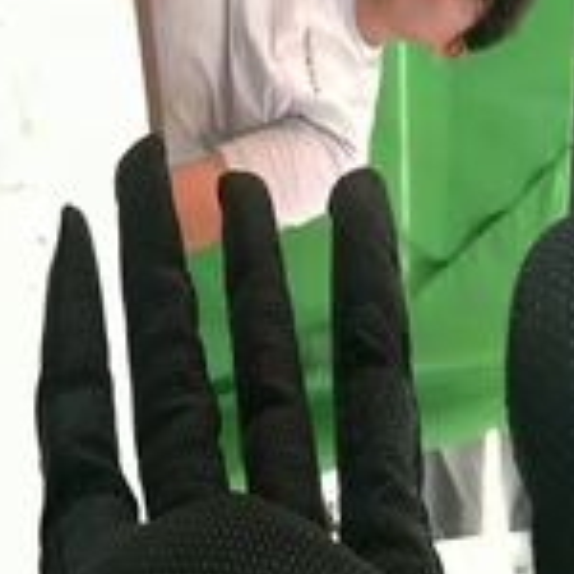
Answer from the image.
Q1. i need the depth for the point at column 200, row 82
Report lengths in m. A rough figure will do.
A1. 0.74

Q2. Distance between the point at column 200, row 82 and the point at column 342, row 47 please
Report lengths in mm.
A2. 242

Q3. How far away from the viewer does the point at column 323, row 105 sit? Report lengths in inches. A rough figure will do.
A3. 29

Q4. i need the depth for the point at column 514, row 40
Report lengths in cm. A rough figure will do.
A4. 138

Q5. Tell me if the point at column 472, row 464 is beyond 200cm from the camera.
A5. Yes.

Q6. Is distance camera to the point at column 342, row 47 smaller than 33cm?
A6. No.

